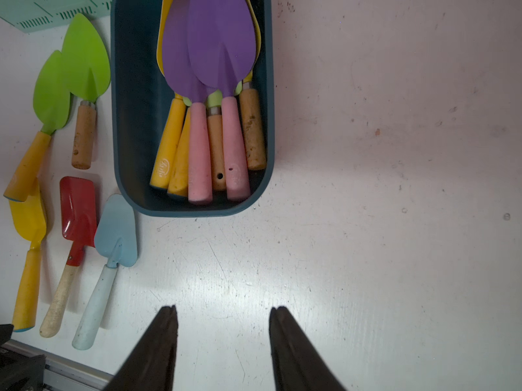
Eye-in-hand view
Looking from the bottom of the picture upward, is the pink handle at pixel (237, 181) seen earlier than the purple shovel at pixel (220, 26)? Yes
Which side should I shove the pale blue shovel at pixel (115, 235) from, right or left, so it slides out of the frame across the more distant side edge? Left
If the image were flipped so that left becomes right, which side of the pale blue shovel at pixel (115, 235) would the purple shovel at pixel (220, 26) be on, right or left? Left
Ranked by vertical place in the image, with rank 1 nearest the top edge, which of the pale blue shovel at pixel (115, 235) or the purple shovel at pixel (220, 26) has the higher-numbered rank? The pale blue shovel
